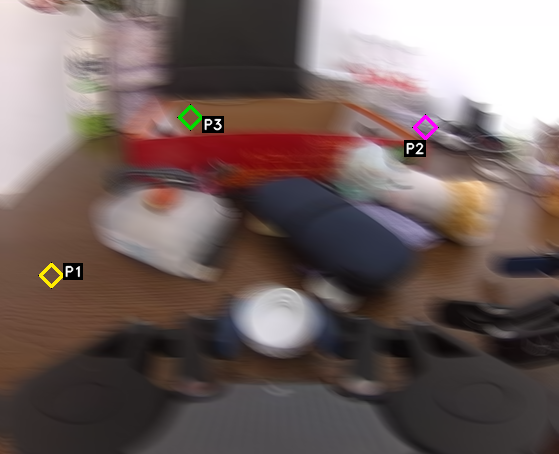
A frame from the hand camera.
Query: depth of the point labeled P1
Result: ~0.177 meters.
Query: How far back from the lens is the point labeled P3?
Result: ~0.436 meters.
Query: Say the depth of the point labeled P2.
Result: ~0.634 meters.
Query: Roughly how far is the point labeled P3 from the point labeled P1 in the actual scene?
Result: ~0.343 meters.
